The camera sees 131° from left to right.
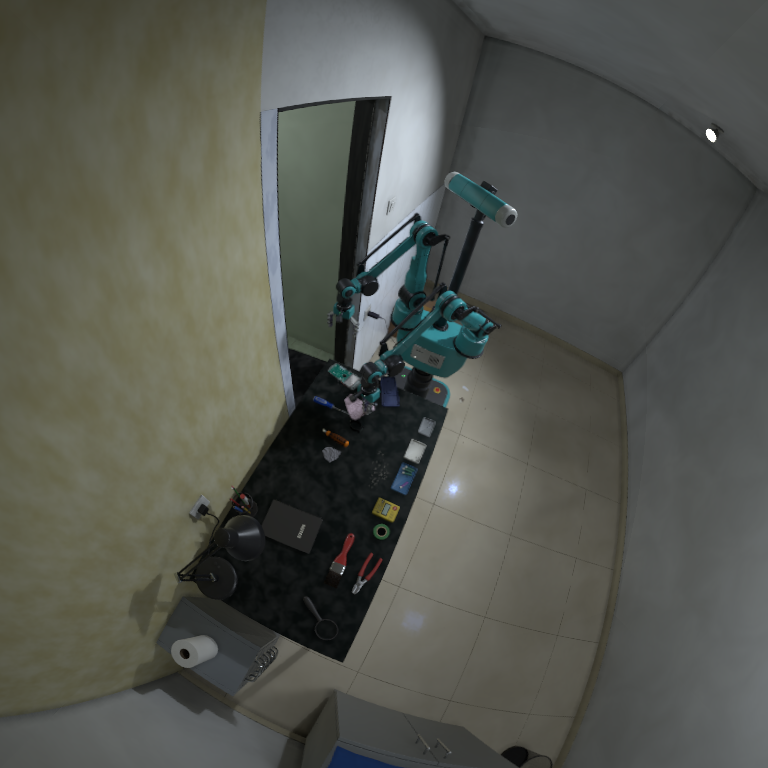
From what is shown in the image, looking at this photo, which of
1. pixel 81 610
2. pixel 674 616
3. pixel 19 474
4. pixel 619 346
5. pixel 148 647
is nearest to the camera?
pixel 19 474

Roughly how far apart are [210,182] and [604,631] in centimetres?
312.0

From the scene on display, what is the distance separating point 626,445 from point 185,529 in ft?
11.058

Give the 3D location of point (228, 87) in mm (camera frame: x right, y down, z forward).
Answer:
(-299, -571, 415)

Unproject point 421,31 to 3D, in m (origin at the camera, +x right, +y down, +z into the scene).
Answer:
(0.157, -1.472, 0.833)

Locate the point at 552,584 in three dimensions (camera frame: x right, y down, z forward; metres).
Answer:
(1.172, 1.394, 1.834)

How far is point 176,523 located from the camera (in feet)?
2.946

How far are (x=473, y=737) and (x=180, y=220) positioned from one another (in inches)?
93.66

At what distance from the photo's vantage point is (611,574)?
1.880m

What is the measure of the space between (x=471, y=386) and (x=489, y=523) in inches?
45.58

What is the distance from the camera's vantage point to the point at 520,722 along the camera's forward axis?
1217 millimetres

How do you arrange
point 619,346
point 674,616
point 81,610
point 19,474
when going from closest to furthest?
1. point 19,474
2. point 81,610
3. point 674,616
4. point 619,346

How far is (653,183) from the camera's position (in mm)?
1713

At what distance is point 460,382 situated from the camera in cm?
277.1

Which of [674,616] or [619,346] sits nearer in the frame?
[674,616]

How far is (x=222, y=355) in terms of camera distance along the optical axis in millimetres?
862

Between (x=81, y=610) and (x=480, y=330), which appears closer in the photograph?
(x=81, y=610)

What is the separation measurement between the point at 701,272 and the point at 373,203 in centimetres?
297.8

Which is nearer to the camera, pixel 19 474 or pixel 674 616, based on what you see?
pixel 19 474

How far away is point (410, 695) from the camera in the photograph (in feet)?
4.416

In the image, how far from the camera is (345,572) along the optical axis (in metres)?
1.104

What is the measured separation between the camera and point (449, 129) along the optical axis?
74.47 inches

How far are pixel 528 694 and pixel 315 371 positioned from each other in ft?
8.450
